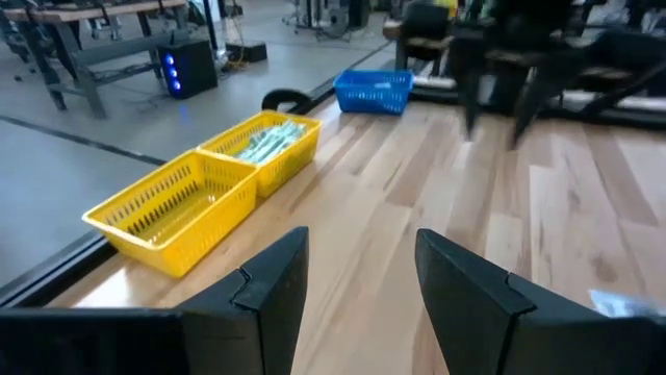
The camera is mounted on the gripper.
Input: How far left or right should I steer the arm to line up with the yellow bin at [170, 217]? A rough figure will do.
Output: 8 in left
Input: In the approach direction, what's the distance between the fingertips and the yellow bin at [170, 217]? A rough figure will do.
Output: 11 in
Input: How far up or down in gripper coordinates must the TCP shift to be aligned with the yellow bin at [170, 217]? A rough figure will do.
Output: 5 in down
